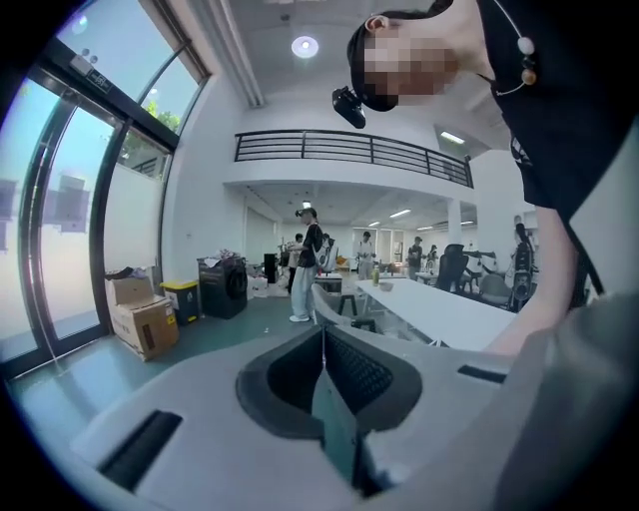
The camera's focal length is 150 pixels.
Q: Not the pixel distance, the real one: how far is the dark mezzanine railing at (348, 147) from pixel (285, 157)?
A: 1.35 meters.
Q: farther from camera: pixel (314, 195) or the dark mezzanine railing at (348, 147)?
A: Pixel (314, 195).
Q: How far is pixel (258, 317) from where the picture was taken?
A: 1.97 meters.
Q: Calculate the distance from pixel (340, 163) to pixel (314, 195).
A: 1.40 meters.
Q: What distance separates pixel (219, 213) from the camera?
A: 2.58 meters.
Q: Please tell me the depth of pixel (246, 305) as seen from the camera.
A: 2.27 meters.
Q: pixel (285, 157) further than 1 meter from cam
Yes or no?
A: Yes.
